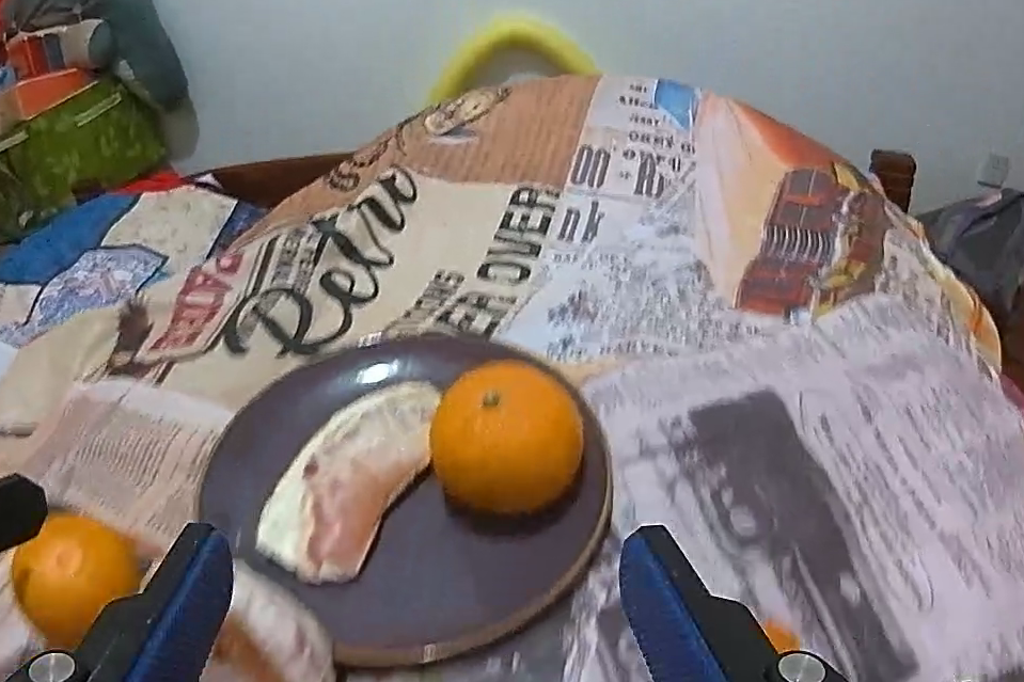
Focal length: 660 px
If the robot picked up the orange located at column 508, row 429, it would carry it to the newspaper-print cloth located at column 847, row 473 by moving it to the right in the frame.
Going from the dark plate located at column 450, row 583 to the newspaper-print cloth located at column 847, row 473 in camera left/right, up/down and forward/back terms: 19.7 centimetres to the right, 3.8 centimetres up and 0.7 centimetres forward.
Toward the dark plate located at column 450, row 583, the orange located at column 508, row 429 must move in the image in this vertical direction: down.
